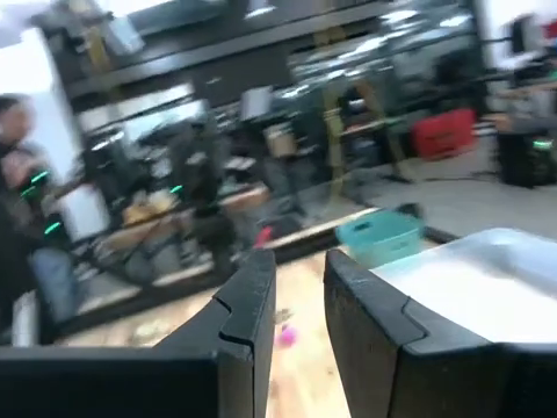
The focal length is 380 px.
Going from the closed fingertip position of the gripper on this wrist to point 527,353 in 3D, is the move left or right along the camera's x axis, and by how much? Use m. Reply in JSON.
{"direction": "right", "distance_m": 0.017}

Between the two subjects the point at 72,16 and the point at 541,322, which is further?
the point at 72,16

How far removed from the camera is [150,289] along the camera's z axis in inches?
29.50

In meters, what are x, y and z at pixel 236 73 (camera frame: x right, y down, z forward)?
(-0.366, -1.159, 3.230)

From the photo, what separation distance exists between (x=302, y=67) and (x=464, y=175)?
1935 mm

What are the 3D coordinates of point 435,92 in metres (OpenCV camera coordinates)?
(1.540, -1.145, 3.734)

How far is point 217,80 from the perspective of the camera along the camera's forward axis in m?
3.195

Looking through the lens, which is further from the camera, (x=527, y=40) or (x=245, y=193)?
(x=527, y=40)

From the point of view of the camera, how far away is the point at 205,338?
0.195 ft

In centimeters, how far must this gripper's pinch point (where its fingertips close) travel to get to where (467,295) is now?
44.6

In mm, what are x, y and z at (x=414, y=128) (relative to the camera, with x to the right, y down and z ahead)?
(1344, -797, 3764)

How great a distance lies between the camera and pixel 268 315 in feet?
0.257

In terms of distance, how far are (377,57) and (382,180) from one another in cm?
121.8

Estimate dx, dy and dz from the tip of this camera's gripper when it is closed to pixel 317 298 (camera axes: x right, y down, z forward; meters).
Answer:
(0.052, 0.120, 0.476)

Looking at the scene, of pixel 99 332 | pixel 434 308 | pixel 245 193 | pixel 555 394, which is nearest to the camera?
pixel 555 394

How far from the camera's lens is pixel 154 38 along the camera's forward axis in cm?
303.4

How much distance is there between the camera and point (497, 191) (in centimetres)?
325.6

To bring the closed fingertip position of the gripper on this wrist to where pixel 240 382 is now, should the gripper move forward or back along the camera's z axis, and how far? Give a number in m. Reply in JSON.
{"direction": "back", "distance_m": 0.063}

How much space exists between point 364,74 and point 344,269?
3771 millimetres

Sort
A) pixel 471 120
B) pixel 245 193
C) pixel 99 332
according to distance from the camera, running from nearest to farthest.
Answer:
1. pixel 99 332
2. pixel 245 193
3. pixel 471 120

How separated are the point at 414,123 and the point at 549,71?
44.53 inches

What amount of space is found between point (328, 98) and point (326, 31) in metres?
0.586

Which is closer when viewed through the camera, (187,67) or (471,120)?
(187,67)

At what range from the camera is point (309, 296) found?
602mm

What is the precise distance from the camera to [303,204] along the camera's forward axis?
11.659 ft

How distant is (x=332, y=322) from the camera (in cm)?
9.6

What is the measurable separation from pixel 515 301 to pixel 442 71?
3826 millimetres
